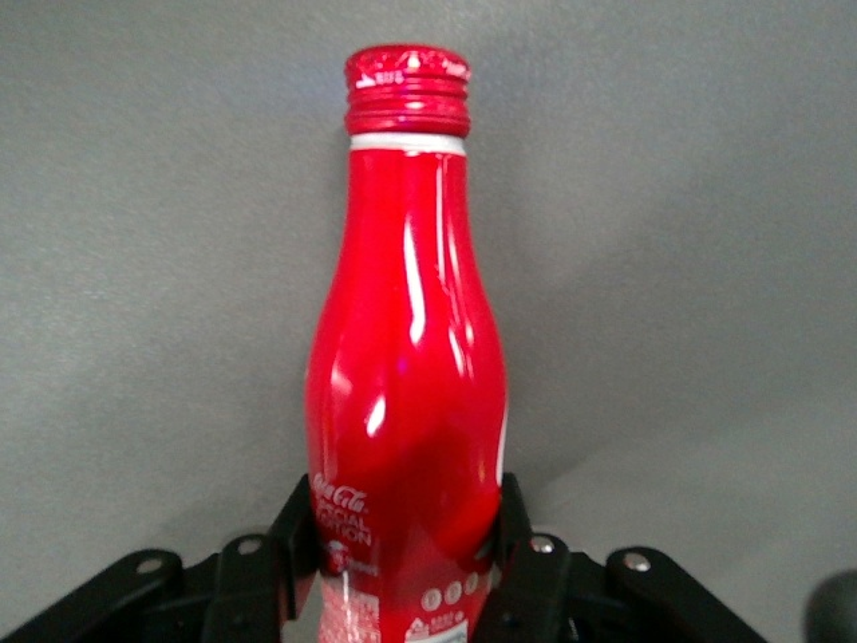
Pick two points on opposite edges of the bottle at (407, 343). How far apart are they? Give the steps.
Actual span ≈ 4.2 cm
Edges: (314, 343), (500, 343)
Span in the image = 500 − 314 = 186 px
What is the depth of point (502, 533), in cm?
11.7
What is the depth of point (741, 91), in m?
0.15
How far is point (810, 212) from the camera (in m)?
0.16
